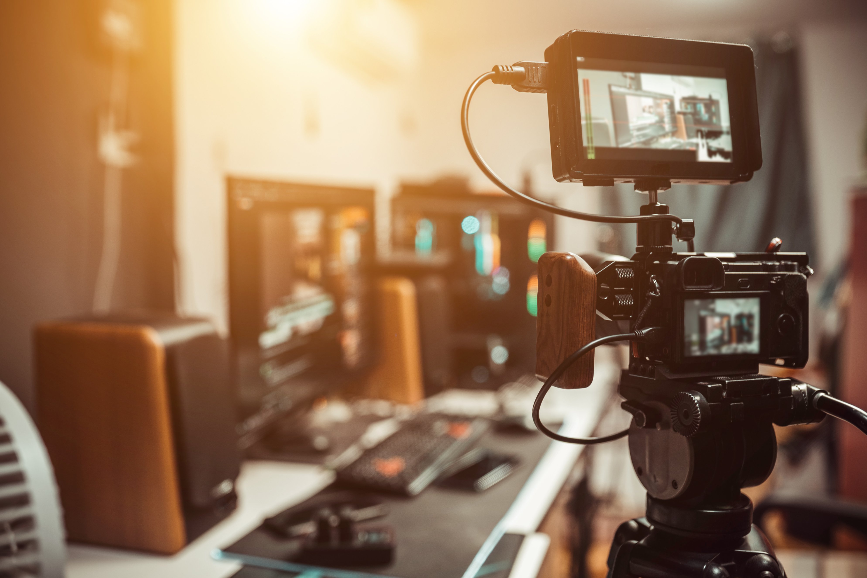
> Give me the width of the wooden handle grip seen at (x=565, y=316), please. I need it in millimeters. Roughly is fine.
43 millimeters
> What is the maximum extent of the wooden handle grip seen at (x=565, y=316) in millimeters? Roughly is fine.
98 millimeters
